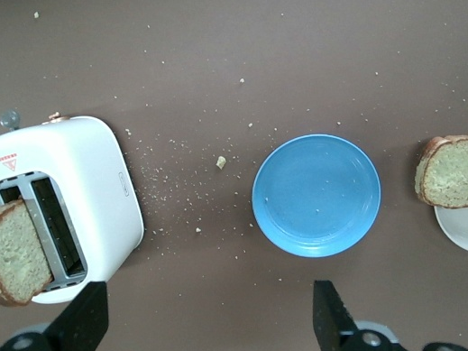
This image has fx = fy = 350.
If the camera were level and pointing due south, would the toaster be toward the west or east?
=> east
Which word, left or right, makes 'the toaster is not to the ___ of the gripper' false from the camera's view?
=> left
